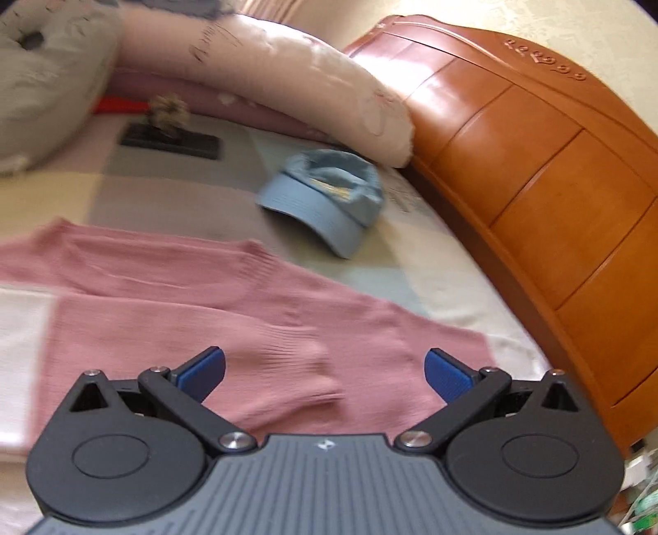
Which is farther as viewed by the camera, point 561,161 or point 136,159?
point 561,161

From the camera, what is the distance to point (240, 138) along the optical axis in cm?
49.2

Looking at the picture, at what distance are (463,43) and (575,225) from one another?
0.78 m

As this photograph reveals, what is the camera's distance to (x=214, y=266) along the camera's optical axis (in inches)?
10.32

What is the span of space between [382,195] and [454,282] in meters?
0.20

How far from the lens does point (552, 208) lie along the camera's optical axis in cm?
53.2

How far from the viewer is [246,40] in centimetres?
42.4

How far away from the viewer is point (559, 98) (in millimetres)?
533

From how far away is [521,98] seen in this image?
61.3 cm

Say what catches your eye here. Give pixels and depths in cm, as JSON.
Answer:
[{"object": "wooden headboard", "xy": [534, 173], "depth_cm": 56.9}]

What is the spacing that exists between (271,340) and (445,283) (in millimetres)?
352

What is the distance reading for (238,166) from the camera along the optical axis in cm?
41.9

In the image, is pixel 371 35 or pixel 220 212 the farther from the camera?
pixel 371 35

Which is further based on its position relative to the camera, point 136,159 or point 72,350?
point 136,159

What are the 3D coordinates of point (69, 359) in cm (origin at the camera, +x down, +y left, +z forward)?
(5.2, 16.3, 13.8)

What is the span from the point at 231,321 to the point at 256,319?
22 mm

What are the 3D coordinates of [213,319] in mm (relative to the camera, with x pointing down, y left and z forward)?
(31, 85, 219)

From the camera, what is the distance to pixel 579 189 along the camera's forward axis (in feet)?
1.60
